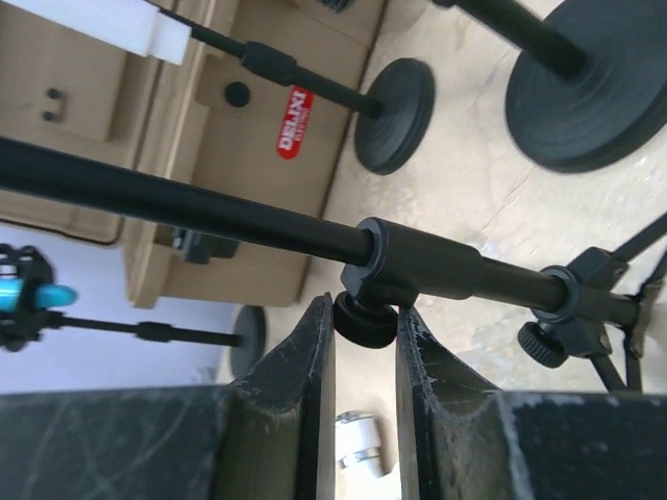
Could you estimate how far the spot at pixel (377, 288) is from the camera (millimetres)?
Close to 126mm.
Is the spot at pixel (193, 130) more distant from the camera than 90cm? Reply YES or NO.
NO
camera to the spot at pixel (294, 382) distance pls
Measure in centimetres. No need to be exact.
Depth: 8cm.
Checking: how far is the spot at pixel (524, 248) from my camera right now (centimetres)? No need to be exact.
27cm or so.
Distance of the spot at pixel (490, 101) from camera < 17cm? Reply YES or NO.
NO
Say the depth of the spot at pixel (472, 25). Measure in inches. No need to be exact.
I'd estimate 14in.
